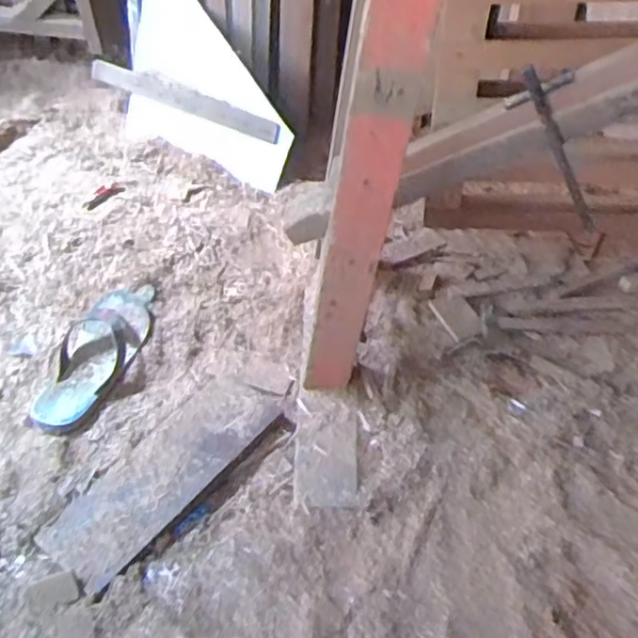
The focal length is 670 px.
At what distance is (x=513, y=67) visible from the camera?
84.5 centimetres

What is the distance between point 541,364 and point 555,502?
218 millimetres

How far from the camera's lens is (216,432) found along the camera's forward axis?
0.918 meters

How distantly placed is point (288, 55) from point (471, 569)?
3.099ft

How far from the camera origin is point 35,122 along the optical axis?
1408 millimetres

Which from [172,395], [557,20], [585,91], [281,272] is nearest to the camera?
[585,91]

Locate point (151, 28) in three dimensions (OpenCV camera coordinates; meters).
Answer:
(-0.318, -0.552, 1.269)

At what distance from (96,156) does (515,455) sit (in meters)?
0.971

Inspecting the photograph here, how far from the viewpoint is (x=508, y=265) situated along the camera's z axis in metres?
1.119

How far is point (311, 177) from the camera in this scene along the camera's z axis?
1.278m

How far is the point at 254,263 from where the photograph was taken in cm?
117.2

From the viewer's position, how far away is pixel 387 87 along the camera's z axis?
2.126 feet

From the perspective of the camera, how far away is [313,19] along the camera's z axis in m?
1.246

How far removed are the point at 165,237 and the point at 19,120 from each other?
491 mm

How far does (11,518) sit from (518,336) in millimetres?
751

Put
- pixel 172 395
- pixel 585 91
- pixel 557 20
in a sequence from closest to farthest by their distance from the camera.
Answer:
pixel 585 91
pixel 557 20
pixel 172 395

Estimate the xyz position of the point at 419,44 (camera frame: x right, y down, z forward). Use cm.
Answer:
(9.3, -25.5, 62.1)

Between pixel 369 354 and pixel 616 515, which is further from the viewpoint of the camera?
pixel 369 354

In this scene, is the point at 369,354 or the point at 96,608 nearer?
the point at 96,608

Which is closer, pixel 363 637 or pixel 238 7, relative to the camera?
pixel 363 637

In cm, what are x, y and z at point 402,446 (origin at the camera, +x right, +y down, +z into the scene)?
(11.4, 17.4, 91.3)

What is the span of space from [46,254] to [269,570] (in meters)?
0.684

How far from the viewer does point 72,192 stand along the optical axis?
1269 mm
